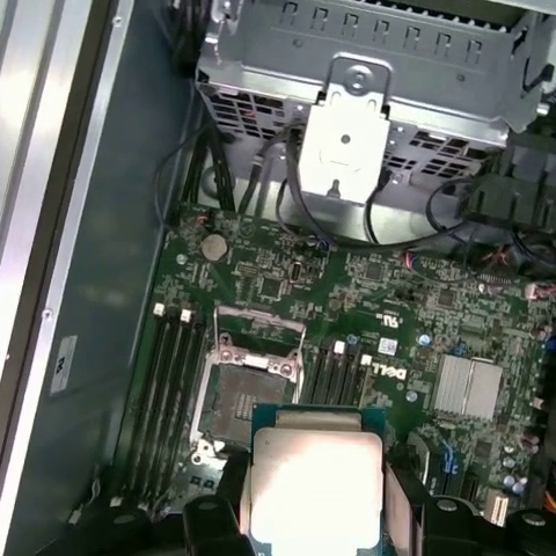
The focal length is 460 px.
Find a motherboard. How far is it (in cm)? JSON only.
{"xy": [263, 315], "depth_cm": 35.4}
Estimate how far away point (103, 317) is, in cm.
28.3
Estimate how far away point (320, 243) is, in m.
0.354
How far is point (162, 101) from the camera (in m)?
0.297
